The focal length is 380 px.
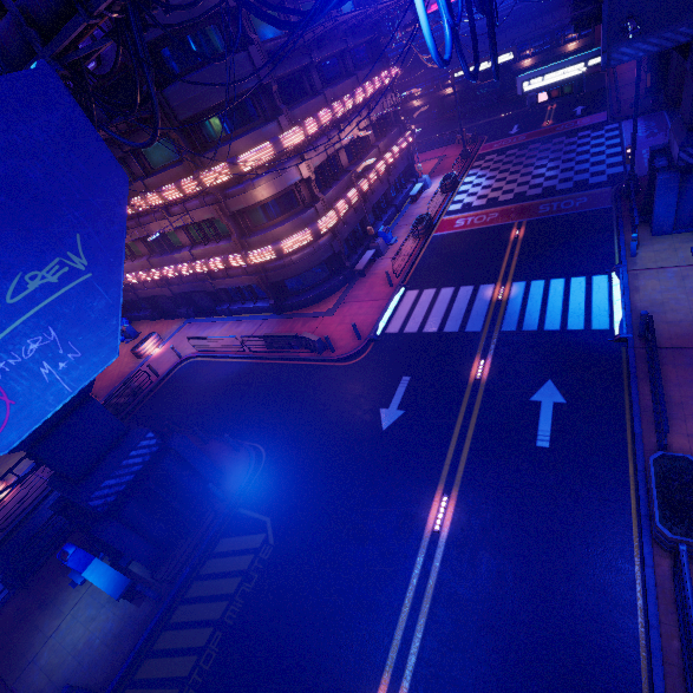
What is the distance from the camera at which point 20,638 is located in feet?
44.3

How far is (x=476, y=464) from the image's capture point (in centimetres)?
1223

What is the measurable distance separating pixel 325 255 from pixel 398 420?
41.6ft

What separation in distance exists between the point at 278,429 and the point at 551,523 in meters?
11.2

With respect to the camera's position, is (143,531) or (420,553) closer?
(420,553)

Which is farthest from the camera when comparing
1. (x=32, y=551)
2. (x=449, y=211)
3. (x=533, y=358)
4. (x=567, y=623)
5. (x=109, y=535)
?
(x=449, y=211)

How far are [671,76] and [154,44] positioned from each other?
1404 inches

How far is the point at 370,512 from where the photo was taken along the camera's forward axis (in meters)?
12.3

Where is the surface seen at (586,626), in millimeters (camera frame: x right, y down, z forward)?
(5365, 6257, 8315)

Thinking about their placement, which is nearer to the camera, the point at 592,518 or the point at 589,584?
the point at 589,584

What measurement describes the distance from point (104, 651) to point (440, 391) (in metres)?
14.2

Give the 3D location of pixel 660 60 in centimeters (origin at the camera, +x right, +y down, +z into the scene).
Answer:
(2472, -2246, 2952)

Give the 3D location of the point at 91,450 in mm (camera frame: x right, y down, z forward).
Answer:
(-8414, 3437, 12585)

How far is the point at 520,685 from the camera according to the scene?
800 cm

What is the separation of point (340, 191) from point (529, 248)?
39.8 feet

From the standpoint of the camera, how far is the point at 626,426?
1134 centimetres

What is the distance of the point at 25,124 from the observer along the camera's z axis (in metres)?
8.60

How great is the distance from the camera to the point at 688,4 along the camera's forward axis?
1234 centimetres

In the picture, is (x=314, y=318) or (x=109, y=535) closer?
(x=109, y=535)

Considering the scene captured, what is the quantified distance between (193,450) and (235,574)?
187 inches

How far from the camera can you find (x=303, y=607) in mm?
10881

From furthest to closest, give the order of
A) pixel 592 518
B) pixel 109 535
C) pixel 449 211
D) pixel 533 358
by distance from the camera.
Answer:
pixel 449 211 > pixel 533 358 > pixel 109 535 > pixel 592 518

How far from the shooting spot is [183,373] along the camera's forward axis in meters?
24.6
